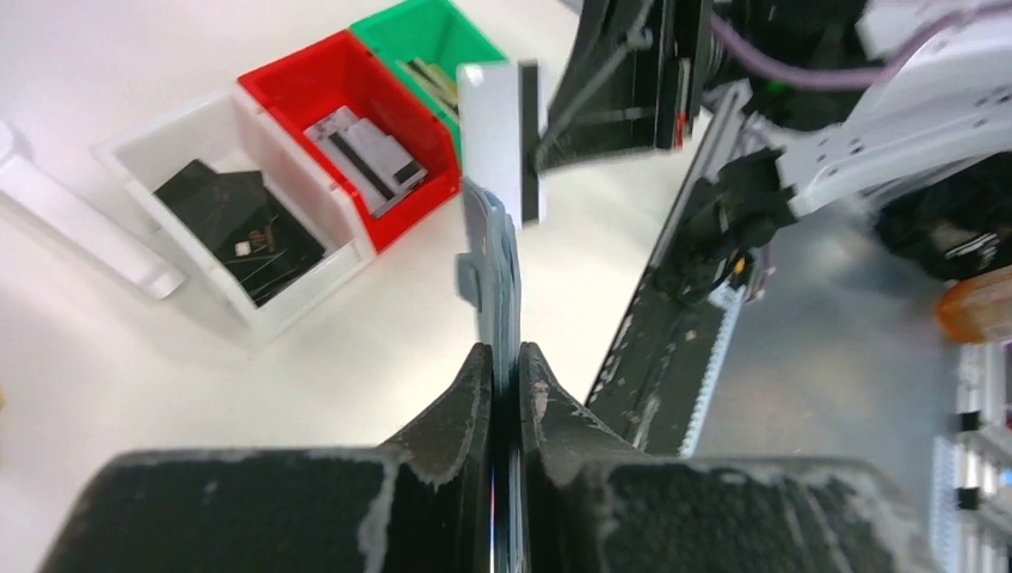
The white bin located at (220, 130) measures 12.1 centimeters across.
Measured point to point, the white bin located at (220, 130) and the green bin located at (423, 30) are 24.0 centimeters apart.
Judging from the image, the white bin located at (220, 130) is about 18.6 centimeters long.
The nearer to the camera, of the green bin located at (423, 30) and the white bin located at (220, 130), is the white bin.
